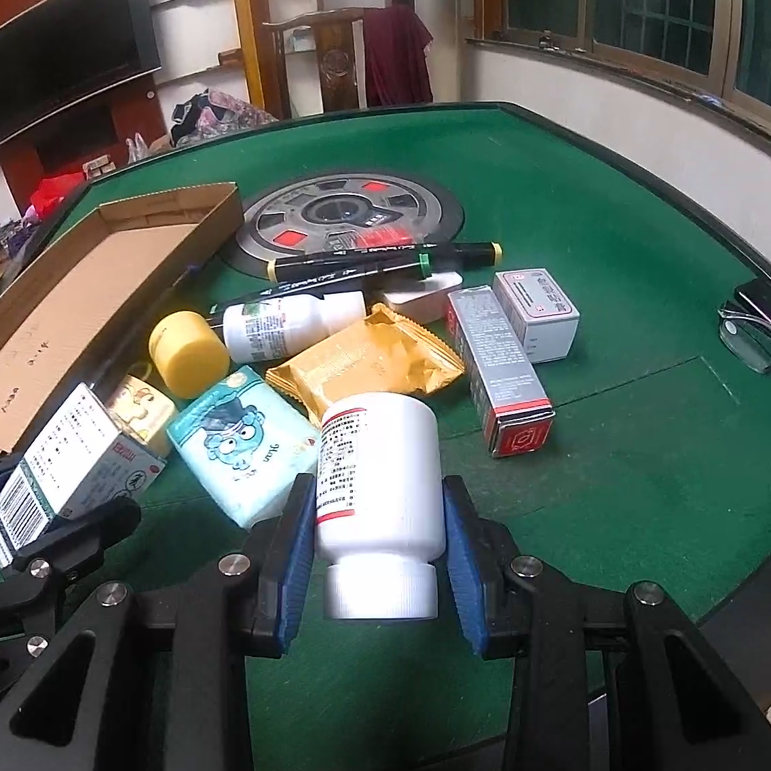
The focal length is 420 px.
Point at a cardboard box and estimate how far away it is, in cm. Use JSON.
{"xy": [62, 315], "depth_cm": 29.5}
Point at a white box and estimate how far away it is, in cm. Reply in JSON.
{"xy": [541, 315], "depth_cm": 20.9}
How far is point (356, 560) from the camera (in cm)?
9.5
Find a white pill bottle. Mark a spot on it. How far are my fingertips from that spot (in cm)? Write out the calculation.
Where the fingertips would meet: pixel (377, 489), depth ≈ 12.9 cm
White pill bottle: pixel (379, 467), depth ≈ 10.7 cm
Forward = object depth - fingertip depth = 10.7 - 12.9 = -2.2 cm
Right of the fingertips ≈ 0.0 cm
Down from the fingertips ≈ -1.2 cm
Straight-line distance = √(forward² + right² + down²) = √((-2.2)² + 0.0² + (-1.2)²) = 2.5 cm
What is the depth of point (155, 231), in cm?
38.0
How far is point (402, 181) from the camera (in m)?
0.413
